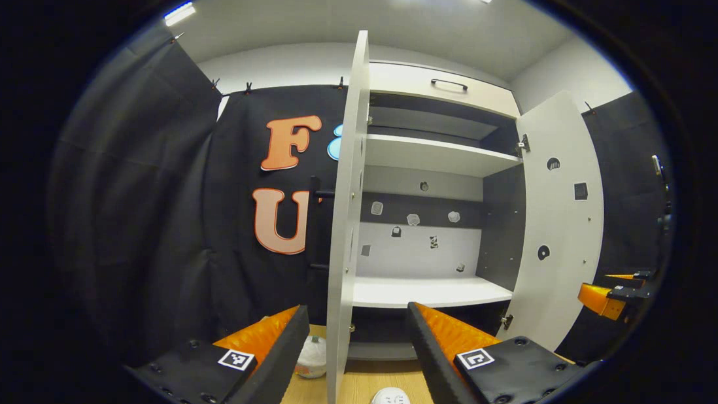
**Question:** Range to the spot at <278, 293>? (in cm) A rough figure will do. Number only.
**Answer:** 78

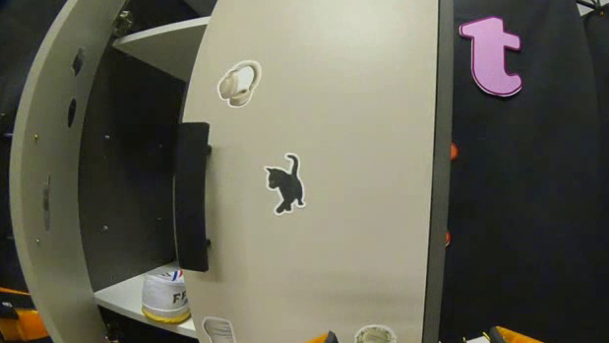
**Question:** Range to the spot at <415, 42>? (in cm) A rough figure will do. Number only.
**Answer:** 28

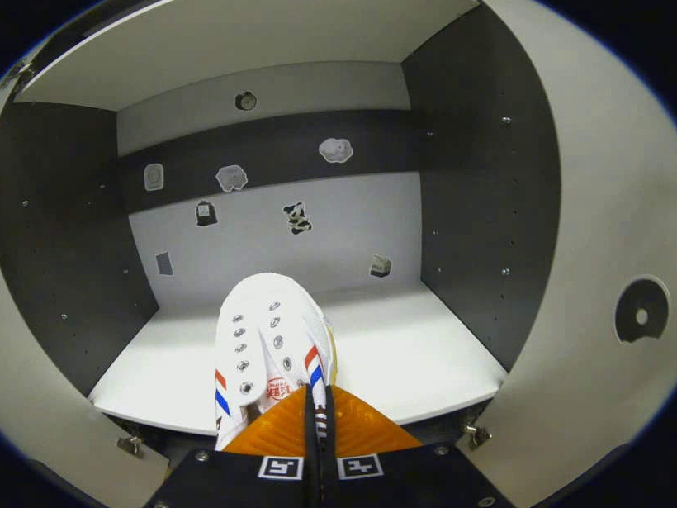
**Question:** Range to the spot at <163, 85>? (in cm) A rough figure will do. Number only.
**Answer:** 26

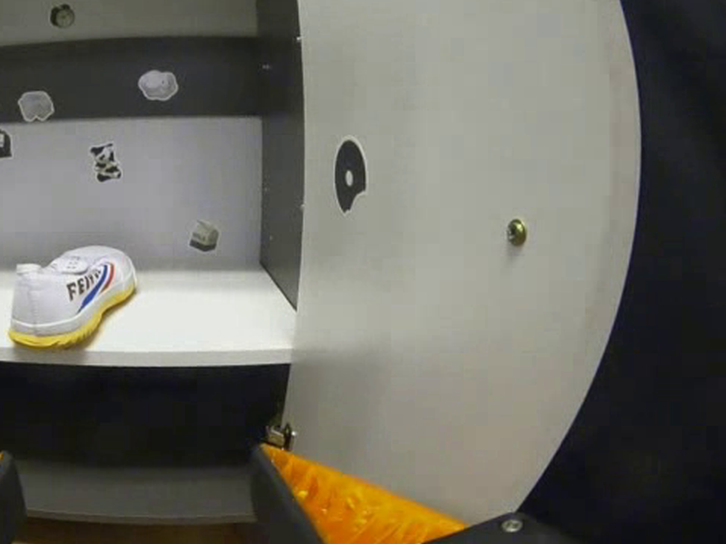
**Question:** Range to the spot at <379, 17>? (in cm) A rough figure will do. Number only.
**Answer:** 21

